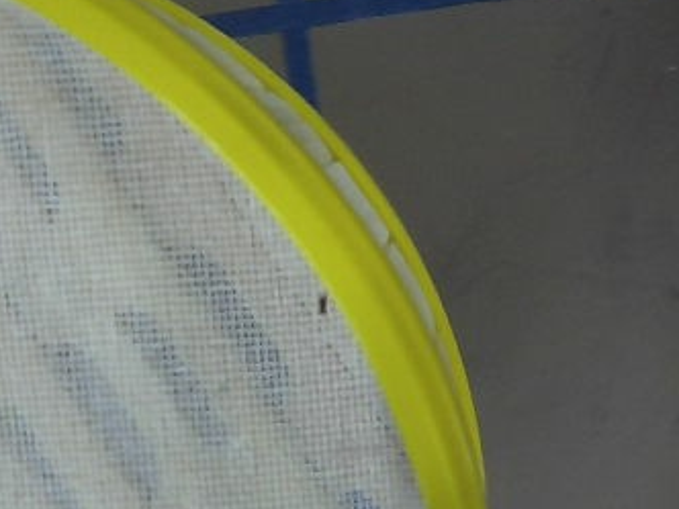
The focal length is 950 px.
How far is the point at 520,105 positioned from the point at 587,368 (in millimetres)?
96

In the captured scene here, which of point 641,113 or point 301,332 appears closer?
point 301,332

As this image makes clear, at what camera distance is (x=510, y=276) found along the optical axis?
330mm

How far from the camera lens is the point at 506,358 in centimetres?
33.3

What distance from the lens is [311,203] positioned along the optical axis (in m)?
0.113

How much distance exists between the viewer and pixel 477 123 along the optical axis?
1.069 ft

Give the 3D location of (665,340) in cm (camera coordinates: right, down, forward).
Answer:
(11.5, 3.0, 32.8)

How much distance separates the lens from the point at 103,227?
181mm

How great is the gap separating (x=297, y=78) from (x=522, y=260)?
10.1cm

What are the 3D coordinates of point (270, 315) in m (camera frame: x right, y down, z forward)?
(-0.012, 0.011, 0.171)

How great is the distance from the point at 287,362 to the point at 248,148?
0.069 metres

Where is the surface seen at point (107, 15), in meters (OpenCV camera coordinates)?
(-0.026, -0.027, 0.108)

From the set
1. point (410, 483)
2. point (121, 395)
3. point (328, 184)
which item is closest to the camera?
point (328, 184)

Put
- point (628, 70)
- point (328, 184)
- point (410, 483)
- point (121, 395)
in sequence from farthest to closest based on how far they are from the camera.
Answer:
1. point (628, 70)
2. point (121, 395)
3. point (410, 483)
4. point (328, 184)

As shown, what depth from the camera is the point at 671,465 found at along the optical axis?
33.2 centimetres

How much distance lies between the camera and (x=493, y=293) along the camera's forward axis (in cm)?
33.1

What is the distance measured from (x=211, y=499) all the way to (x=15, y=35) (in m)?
0.095

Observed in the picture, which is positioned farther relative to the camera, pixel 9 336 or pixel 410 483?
pixel 9 336

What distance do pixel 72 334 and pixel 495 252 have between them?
0.176 meters

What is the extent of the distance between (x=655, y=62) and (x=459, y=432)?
0.778 ft

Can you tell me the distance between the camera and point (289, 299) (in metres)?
0.168

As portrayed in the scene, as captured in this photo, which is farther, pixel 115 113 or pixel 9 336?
pixel 9 336

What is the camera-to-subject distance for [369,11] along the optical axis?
32.5 cm
